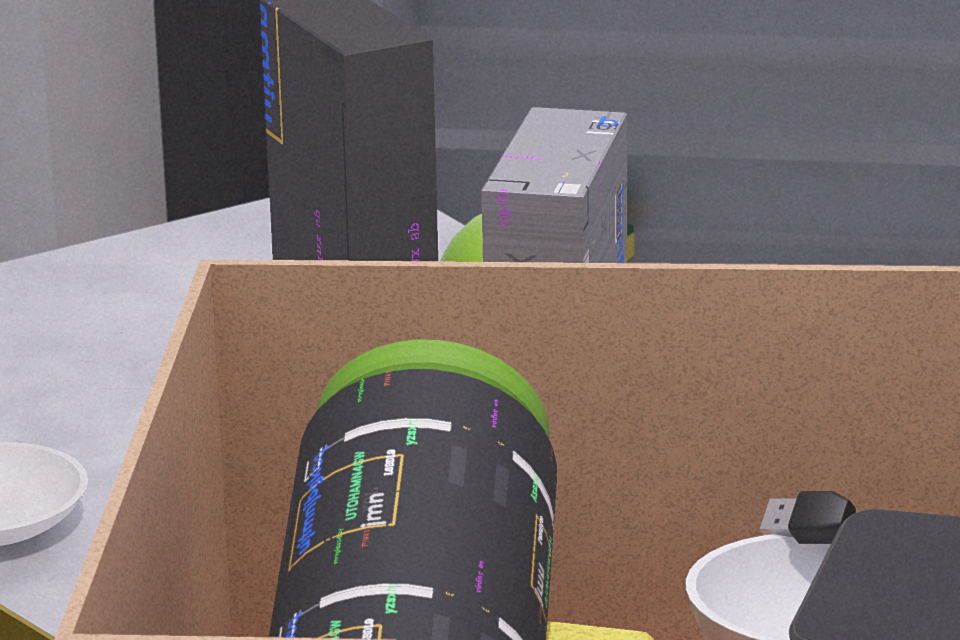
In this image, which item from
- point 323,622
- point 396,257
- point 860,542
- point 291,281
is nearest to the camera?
point 323,622

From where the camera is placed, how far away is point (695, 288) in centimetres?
106.3

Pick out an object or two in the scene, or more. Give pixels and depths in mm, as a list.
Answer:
- jar [421,503]: 917 mm

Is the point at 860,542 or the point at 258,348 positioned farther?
the point at 258,348

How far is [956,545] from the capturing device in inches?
37.60

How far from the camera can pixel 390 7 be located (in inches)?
107.52

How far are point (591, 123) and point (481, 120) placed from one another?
5.119ft

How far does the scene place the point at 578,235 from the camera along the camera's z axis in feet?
3.72

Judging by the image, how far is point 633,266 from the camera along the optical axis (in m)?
1.06

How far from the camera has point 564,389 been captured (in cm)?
108.1

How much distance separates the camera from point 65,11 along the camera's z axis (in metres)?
3.59

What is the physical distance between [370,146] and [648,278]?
0.773ft

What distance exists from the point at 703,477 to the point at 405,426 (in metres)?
0.18

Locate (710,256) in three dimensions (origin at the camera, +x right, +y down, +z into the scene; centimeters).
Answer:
(21.0, -5.8, 290.8)

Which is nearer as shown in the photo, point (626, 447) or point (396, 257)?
point (626, 447)

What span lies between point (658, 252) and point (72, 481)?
1679mm

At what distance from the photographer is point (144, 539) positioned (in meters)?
0.95

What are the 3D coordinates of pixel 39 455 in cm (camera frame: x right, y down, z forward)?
(-17.8, 5.5, 129.3)
